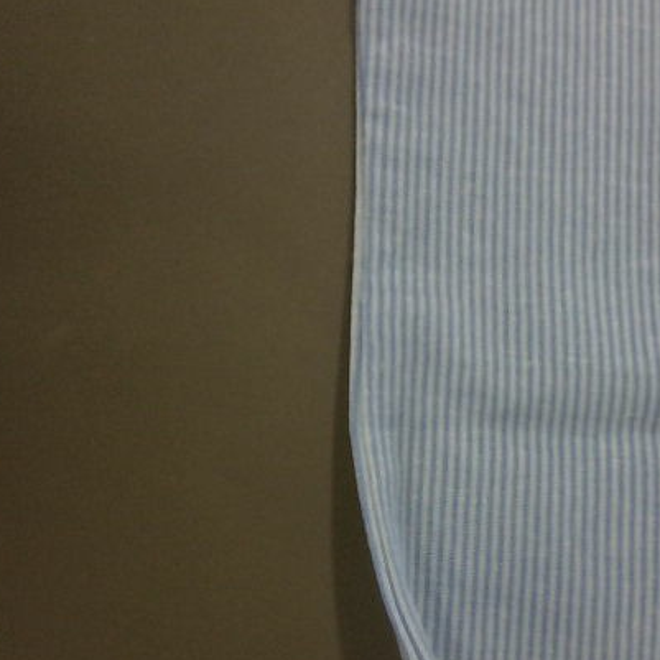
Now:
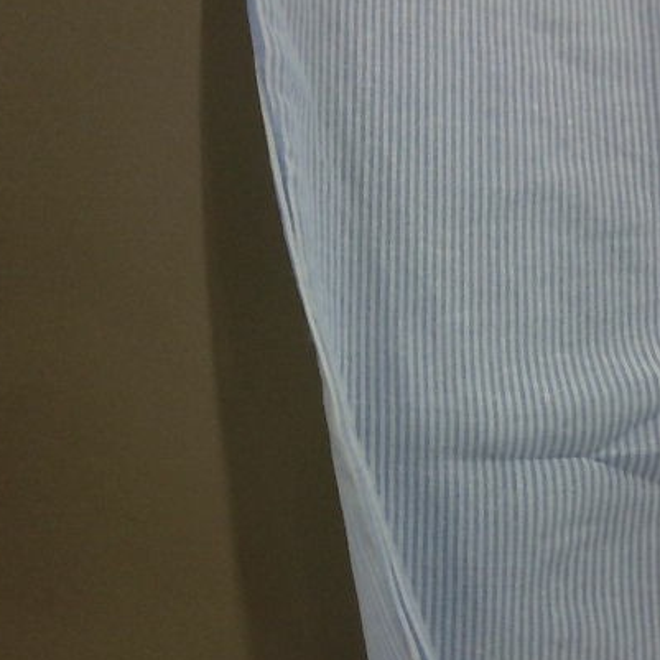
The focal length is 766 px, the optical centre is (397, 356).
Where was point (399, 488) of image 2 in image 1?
[576, 464]
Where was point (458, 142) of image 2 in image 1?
[647, 49]
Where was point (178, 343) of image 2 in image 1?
[322, 290]
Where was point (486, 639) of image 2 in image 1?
out of view
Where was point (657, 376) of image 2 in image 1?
out of view
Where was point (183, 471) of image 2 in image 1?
[330, 440]
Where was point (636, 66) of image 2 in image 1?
out of view
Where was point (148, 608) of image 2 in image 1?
[293, 595]
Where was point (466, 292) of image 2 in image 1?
[656, 232]
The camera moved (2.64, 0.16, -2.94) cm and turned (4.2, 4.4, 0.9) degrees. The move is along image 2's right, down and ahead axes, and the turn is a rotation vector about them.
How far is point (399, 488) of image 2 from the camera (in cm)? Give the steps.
In image 1: (576, 464)
Lens distortion: small
With the camera's turn undone = (576, 464) rotated by (-4.2, -4.4, -0.9) degrees = (519, 518)
Shift in x = 519 − 399 = 120 px
Pixels from centre = 519 − 397 = 122 px
Depth = (focal length × move right − pixels from centre × move ahead) ÷ shift = (766 × 2.64 − 122 × (-2.94)) ÷ 120 = (2022.24 − (-358.68)) ÷ 120 = 2380.92 ÷ 120 = 19.8 cm
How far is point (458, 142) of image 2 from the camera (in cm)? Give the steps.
In image 1: (647, 49)
Lens distortion: small
With the camera's turn undone = (647, 49) rotated by (-4.2, -4.4, -0.9) degrees = (574, 115)
Shift in x = 574 − 458 = 116 px
Pixels from centre = 574 − 397 = 177 px
Depth = (focal length × move right − pixels from centre × move ahead) ÷ shift = (766 × 2.64 − 177 × (-2.94)) ÷ 116 = (2022.24 − (-520.38)) ÷ 116 = 2542.62 ÷ 116 = 21.9 cm
